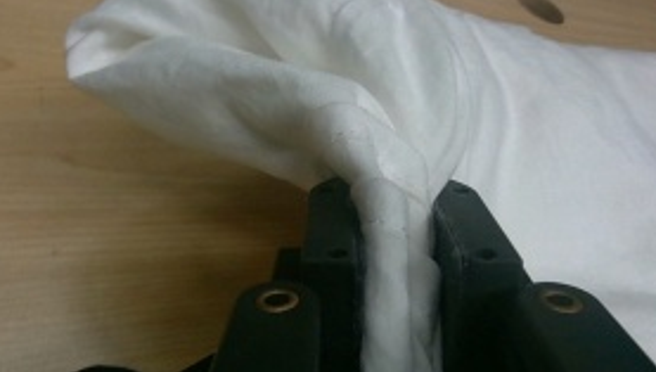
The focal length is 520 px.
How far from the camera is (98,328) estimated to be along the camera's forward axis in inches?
6.25

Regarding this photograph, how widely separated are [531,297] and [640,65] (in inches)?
9.26

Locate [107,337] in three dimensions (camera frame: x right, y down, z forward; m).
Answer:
(-0.068, 0.047, 0.158)

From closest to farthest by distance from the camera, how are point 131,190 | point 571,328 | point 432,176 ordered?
point 571,328 → point 432,176 → point 131,190

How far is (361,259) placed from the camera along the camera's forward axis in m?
0.09

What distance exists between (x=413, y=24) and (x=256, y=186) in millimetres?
115

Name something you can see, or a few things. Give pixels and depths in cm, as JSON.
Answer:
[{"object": "cloth", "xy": [550, 122], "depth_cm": 19.4}]

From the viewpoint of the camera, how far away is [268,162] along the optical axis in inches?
4.93

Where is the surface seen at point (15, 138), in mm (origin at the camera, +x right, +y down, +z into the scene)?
(-114, -17, 191)

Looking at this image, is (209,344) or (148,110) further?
(209,344)

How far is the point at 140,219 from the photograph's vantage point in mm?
187

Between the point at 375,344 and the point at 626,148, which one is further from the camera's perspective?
the point at 626,148

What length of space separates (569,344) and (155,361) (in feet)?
0.43

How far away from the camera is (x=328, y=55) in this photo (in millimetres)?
114

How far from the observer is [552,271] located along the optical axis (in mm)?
161

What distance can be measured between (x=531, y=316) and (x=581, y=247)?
11.8 cm

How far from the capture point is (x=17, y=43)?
22.0 centimetres

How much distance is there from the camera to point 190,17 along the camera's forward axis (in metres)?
0.13
